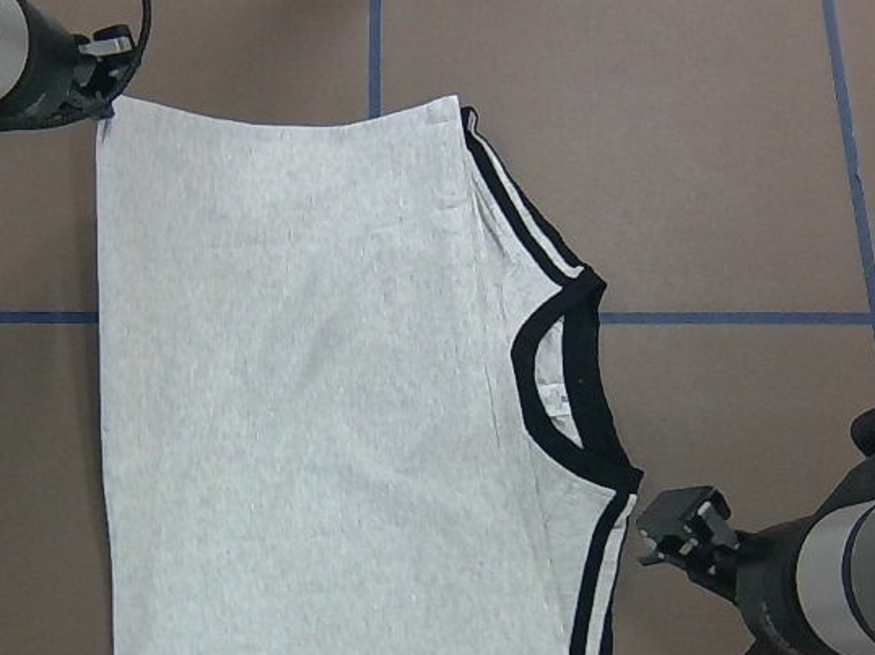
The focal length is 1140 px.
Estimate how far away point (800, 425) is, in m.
0.870
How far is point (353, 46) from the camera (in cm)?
99.0
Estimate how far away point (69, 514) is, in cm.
83.9
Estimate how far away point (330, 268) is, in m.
0.902
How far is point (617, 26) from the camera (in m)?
1.004
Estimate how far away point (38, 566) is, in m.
0.826
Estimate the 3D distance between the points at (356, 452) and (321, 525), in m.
0.062
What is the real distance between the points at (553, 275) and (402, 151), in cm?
16.2
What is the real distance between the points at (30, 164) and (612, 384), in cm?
51.0
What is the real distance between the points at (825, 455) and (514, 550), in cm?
25.1
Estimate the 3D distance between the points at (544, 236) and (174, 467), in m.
0.349
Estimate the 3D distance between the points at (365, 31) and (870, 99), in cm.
44.2
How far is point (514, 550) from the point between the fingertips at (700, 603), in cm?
15.1
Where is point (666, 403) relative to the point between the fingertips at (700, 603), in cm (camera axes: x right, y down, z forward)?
1.4, -13.3, 15.6
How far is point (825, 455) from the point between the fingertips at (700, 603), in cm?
21.3
